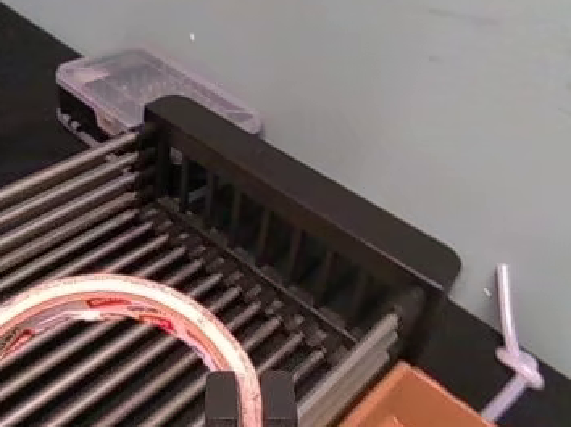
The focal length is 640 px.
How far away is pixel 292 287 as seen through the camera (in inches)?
15.22

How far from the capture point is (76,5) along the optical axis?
61.7 centimetres

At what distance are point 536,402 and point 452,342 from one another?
55mm

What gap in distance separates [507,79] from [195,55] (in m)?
0.264

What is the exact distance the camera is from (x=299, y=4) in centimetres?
43.2

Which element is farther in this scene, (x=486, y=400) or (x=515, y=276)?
(x=515, y=276)

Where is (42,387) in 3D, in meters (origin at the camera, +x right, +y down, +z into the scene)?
(-0.127, 0.092, 0.325)

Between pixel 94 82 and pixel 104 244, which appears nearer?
pixel 104 244

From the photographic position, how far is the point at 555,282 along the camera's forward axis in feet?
1.264

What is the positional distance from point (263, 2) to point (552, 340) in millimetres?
294

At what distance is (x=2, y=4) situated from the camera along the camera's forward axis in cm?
71.6

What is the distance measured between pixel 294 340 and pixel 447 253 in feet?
0.331

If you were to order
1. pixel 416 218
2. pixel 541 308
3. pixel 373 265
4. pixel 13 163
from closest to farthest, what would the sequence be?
pixel 373 265, pixel 541 308, pixel 416 218, pixel 13 163

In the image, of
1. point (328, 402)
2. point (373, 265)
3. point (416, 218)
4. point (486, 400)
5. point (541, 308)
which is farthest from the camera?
point (416, 218)

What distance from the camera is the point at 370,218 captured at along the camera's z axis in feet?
1.118

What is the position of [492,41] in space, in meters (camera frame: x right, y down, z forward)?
(0.112, -0.094, 0.353)

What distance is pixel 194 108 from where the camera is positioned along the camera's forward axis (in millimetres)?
405

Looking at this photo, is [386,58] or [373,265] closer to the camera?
[373,265]

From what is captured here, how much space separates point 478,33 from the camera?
0.357 metres

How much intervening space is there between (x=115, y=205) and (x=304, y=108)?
15.4 centimetres

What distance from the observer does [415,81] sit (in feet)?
1.297

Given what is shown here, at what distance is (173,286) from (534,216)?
216 millimetres

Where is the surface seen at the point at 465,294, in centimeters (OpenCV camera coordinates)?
(11.8, 5.3, 43.3)
